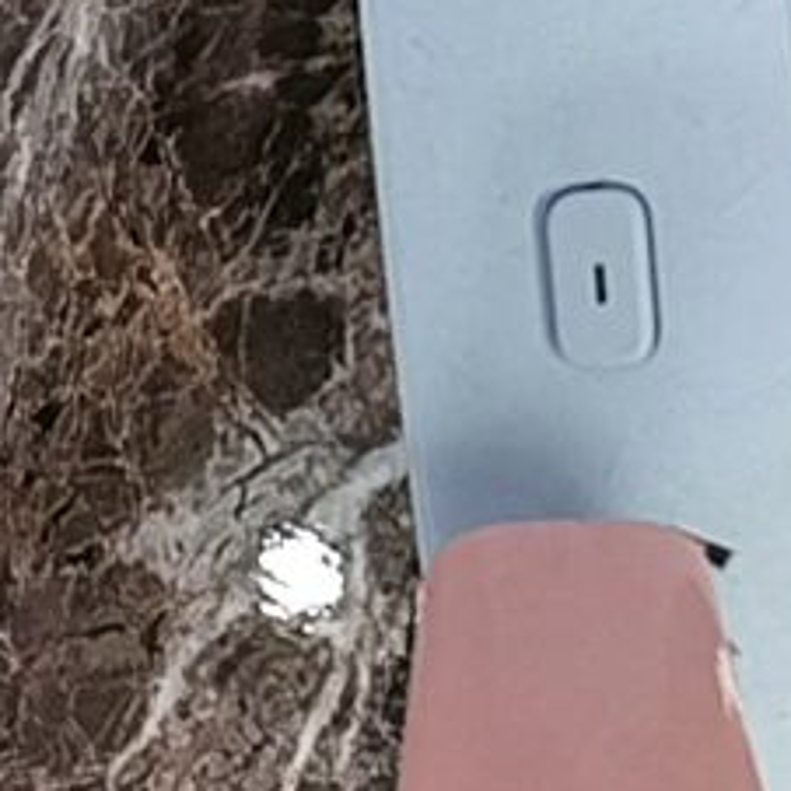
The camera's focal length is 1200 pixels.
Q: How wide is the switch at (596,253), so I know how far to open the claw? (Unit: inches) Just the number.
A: 0.4
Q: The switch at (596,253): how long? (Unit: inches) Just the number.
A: 0.7
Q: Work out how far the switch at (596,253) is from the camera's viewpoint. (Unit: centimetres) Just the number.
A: 11.8
